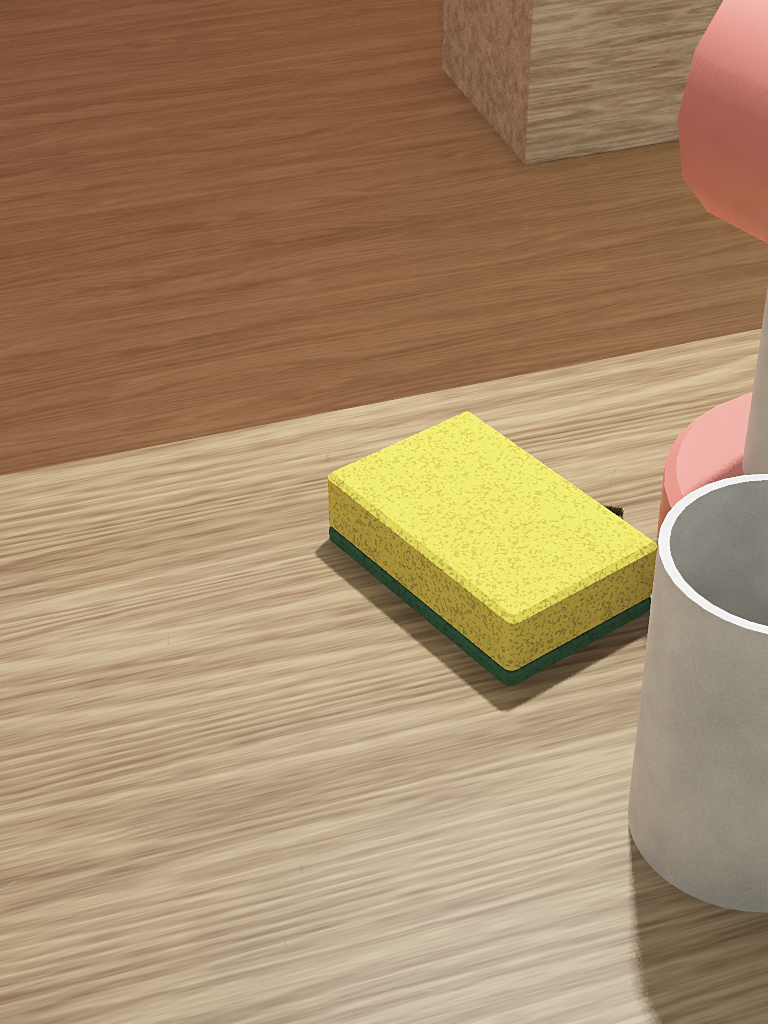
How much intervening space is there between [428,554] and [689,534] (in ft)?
0.400

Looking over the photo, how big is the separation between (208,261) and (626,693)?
6.122 feet

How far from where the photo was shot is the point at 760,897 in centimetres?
54.6

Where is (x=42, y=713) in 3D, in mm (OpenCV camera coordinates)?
(-113, 67, 617)

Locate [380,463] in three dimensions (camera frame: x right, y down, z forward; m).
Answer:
(-0.001, -0.018, 0.676)

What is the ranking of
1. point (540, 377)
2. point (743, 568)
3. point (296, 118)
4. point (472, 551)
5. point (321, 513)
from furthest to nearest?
point (296, 118) > point (540, 377) > point (321, 513) > point (472, 551) > point (743, 568)

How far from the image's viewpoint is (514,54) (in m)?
2.584

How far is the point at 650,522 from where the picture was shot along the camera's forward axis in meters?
0.698

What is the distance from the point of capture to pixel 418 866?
564mm

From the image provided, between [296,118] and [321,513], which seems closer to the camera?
[321,513]

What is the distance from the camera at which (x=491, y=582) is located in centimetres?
62.2

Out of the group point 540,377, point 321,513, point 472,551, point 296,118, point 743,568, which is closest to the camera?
point 743,568

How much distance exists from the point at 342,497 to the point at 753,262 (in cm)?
184.9

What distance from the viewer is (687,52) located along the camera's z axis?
8.556 feet

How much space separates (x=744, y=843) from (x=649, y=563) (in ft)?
0.436

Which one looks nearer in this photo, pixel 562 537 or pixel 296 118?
pixel 562 537

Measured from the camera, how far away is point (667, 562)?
0.509 metres

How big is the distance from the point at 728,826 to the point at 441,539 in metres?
0.157

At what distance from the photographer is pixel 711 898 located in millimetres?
551

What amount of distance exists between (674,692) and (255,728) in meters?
0.155

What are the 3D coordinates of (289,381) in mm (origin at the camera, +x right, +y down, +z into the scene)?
(-112, -154, 2201)

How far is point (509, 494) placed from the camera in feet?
2.168
